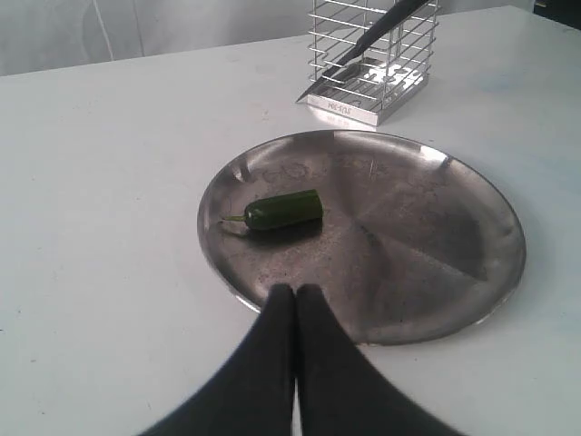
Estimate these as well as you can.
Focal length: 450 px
the steel plate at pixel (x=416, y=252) offset from fingertips along pointing direction:
209mm
the steel plate lateral displacement from the gripper axis:
96mm right
gripper approach distance the green vegetable:
229mm
left/right shift for the green vegetable:
8mm left
